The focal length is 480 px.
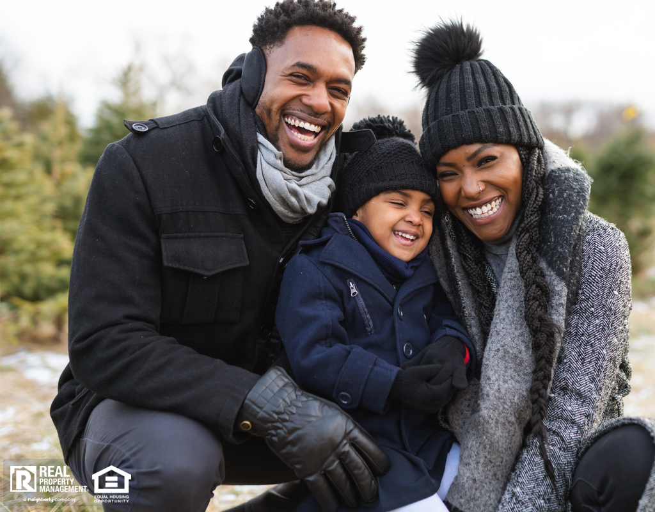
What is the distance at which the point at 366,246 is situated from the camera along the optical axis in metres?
2.17

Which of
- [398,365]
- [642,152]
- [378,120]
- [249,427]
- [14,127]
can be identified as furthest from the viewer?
[642,152]

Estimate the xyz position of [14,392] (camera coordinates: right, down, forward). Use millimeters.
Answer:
(-2636, 1150, 4078)

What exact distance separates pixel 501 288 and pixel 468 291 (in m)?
0.17

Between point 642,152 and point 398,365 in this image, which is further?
point 642,152

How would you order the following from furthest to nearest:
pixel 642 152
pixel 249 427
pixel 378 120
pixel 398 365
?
pixel 642 152
pixel 378 120
pixel 398 365
pixel 249 427

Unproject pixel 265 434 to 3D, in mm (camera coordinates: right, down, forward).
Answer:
(-206, 589, 1602)

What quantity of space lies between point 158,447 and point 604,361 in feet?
5.35

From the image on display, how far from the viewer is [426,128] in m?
2.20

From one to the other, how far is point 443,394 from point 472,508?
47cm

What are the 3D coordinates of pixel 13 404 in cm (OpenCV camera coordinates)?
(-246, 116, 379)

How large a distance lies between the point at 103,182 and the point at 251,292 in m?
0.72

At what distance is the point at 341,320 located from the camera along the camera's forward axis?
193cm

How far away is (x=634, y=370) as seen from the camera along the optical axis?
17.6ft

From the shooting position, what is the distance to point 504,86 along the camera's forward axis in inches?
83.6

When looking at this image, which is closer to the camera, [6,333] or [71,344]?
[71,344]

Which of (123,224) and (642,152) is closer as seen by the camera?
(123,224)

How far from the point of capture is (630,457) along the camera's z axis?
1566mm

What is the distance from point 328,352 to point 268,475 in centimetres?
86

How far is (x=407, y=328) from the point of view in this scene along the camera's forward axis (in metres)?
2.02

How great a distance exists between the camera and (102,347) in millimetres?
1661

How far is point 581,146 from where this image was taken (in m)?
10.5

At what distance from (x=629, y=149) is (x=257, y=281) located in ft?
29.6
